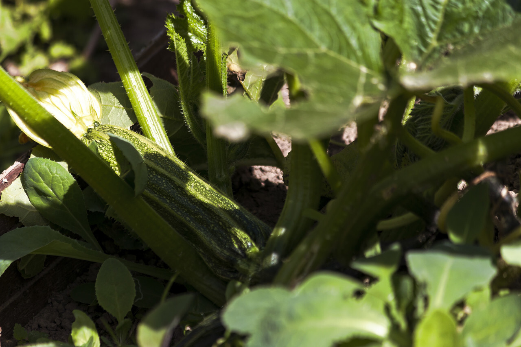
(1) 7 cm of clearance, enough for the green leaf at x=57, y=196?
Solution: yep
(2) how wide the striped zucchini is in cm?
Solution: 5
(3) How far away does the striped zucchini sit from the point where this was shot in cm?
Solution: 58
